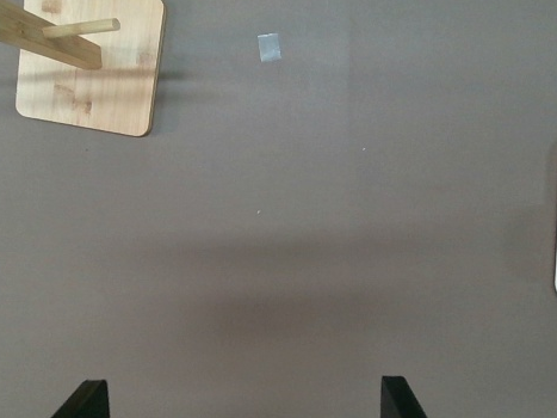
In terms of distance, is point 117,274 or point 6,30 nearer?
point 6,30

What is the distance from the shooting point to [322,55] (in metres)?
0.537

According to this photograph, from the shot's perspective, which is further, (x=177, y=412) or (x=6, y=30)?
(x=177, y=412)

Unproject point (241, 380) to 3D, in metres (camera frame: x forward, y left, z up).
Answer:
(0.596, 0.048, -0.222)

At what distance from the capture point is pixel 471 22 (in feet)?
1.735

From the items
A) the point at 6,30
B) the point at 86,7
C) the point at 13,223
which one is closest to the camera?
the point at 6,30

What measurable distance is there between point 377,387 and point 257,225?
0.263 meters

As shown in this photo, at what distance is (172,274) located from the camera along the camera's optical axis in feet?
1.898

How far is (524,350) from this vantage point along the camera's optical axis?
58.3 centimetres

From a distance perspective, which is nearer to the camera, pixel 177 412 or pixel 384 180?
pixel 384 180

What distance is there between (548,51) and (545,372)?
39.5cm

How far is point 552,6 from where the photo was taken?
525 mm

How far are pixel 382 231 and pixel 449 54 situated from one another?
0.219 metres

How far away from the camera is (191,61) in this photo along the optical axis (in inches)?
21.32

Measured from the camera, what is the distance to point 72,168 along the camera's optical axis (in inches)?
22.15

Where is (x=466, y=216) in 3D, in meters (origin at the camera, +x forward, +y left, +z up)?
(0.560, -0.229, -0.010)

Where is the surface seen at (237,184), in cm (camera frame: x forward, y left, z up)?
(56.1, 4.9, 2.9)

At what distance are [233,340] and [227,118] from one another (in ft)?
0.913

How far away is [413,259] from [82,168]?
42.0 cm

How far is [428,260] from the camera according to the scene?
569 mm

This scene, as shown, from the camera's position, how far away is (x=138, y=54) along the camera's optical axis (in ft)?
1.755

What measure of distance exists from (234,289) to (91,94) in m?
0.290

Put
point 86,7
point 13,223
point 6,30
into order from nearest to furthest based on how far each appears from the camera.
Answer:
point 6,30 → point 86,7 → point 13,223
